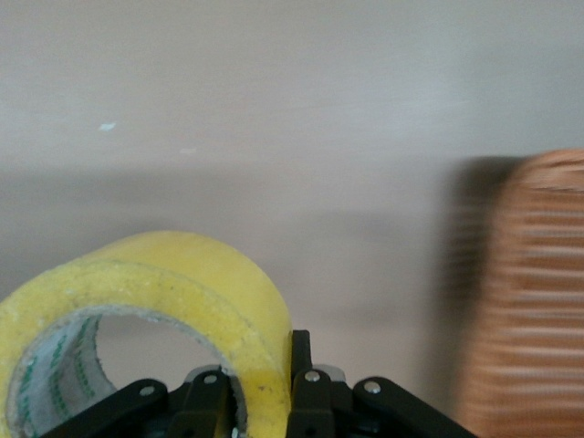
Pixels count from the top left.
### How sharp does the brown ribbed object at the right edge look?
Blurry

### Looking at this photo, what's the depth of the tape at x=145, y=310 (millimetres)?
It's roughly 104 millimetres from the lens.

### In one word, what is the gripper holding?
Tape

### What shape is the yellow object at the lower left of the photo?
A hollow ring

